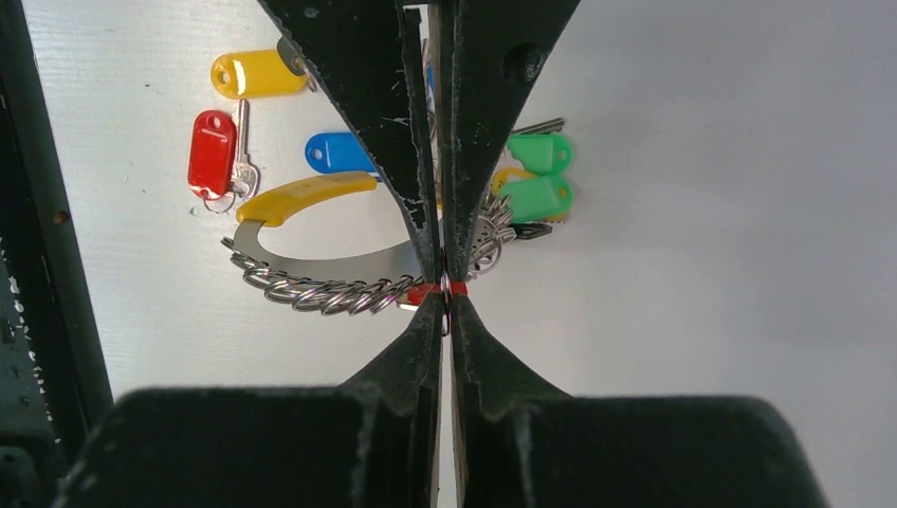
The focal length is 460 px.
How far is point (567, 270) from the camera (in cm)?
27.4
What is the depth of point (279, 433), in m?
0.032
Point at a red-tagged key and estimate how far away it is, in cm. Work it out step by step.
Position in the image: (213, 145)
Edge pixels: (206, 199), (217, 111)
Apparent size = sqrt((217 - 206)**2 + (199 - 111)**2) = 89 px
Real size ~ 4.8 cm
Depth = focal length * real size / apparent size = 460 * 4.8 / 89 = 24.8 cm
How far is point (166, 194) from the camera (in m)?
0.254
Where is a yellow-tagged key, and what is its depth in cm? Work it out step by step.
Position in the image: (251, 74)
Edge pixels: (212, 78), (290, 71)
Apparent size = sqrt((290 - 212)**2 + (78 - 71)**2) = 78 px
Real size ~ 4.1 cm
Depth = focal length * real size / apparent size = 460 * 4.1 / 78 = 24.2 cm
